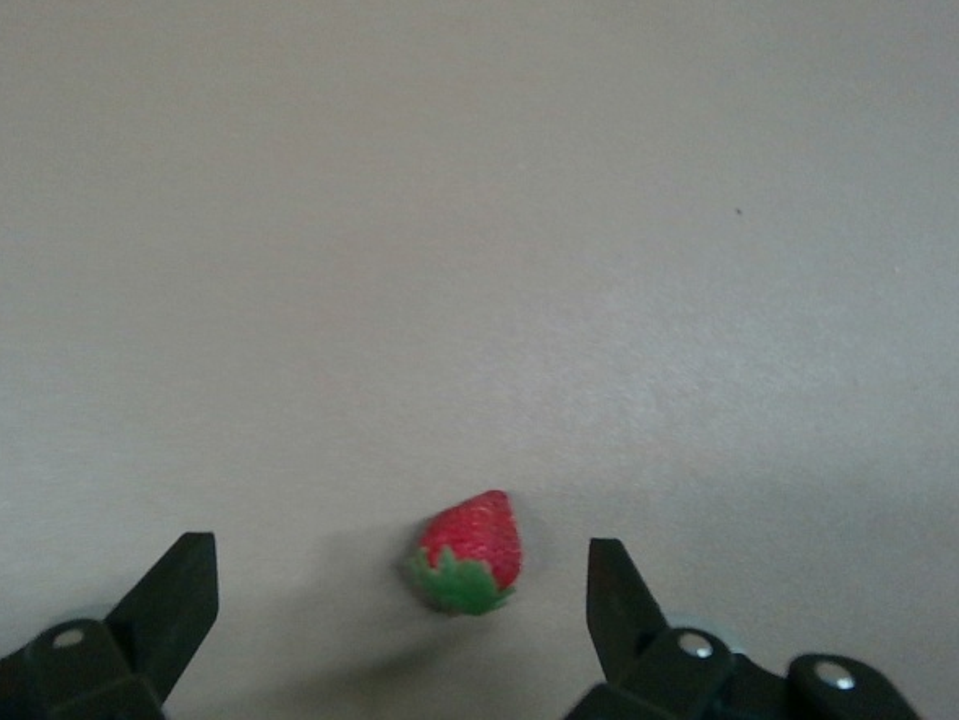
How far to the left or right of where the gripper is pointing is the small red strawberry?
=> Roughly 1.6 centimeters right.
